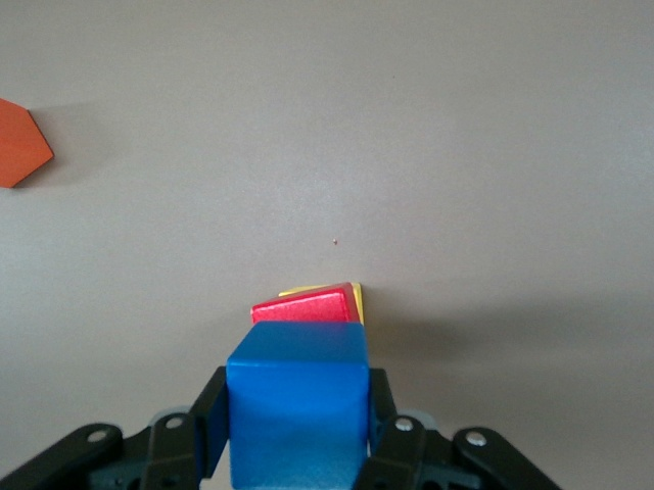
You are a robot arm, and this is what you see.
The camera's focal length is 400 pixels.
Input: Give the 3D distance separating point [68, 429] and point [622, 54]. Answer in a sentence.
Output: distance from point [68, 429] to point [622, 54] is roughly 50.2 cm
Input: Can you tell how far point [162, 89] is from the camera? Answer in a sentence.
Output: The camera sees point [162, 89] at a depth of 31.1 cm.
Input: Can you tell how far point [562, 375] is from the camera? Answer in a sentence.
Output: In camera coordinates, point [562, 375] has a depth of 27.2 cm.
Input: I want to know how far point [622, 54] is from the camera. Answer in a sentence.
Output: The distance from the camera to point [622, 54] is 27.1 cm.
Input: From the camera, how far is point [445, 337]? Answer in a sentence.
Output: The distance from the camera to point [445, 337] is 28.2 cm.
